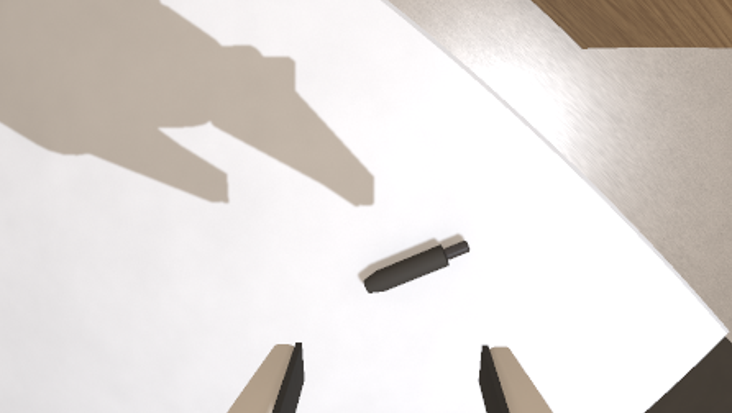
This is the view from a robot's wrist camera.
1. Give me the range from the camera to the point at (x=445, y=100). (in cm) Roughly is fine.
around 22 cm
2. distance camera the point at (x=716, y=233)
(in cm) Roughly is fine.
around 104 cm
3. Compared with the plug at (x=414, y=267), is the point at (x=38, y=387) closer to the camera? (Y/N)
N
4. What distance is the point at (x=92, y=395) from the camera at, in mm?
around 282 mm
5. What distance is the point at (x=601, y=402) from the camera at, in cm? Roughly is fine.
around 25 cm
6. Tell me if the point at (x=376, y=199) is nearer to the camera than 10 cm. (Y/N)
N
